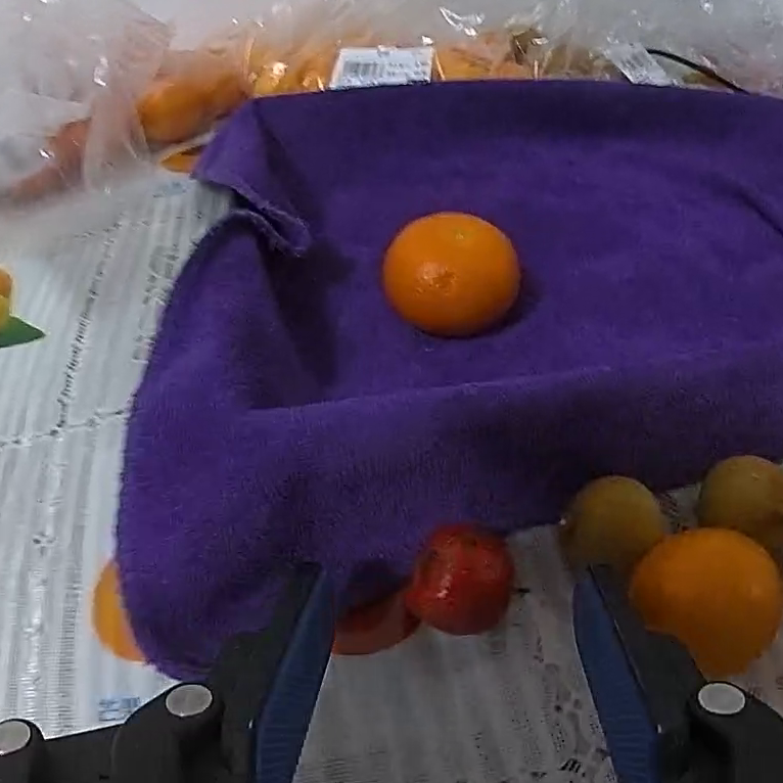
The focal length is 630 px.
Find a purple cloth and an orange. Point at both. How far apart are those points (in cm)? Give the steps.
Purple cloth: pixel (691, 321), depth ≈ 20.4 cm
Orange: pixel (453, 265), depth ≈ 17.4 cm
Difference across the image ≈ 8.2 cm
Depth difference = 20.4 − 17.4 = 3.0 cm
Distance = √(difference across the image² + depth difference²) = √(8.2² + 3.0²) = 8.7 cm
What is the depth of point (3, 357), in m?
0.187
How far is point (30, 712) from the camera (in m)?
0.109
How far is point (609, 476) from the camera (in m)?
0.138
